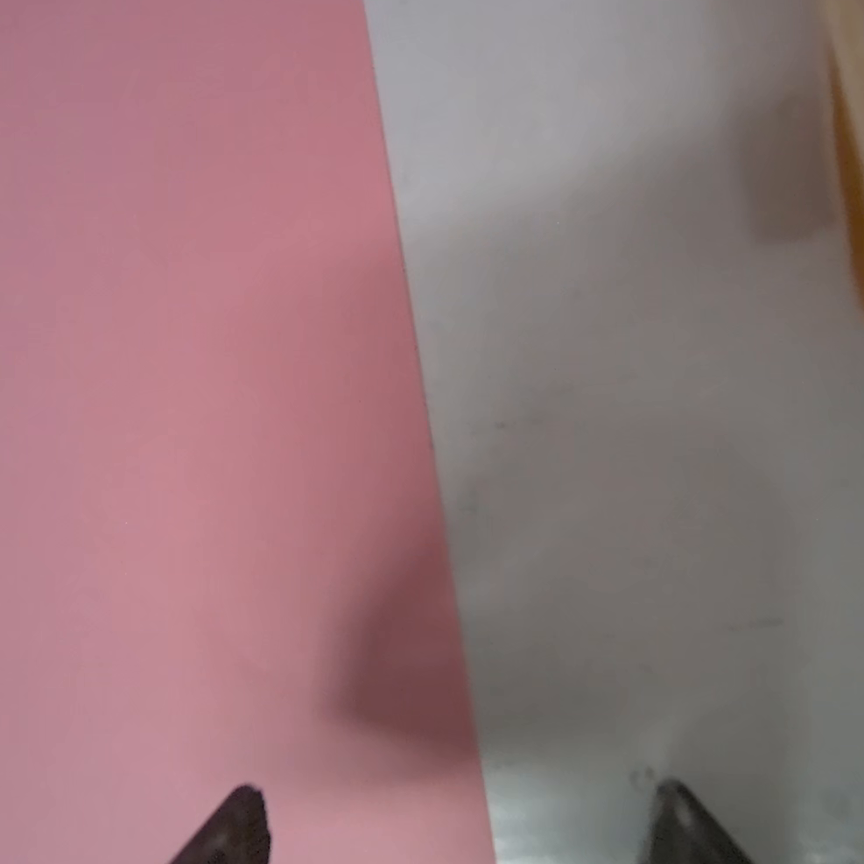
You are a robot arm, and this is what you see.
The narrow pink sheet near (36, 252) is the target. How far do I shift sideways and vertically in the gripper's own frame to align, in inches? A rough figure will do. Aligning the claw with the narrow pink sheet near (36, 252) in the gripper's frame takes 4in to the left and 3in up.
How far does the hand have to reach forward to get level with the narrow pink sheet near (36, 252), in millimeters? Roughly 68mm ahead of the tips.
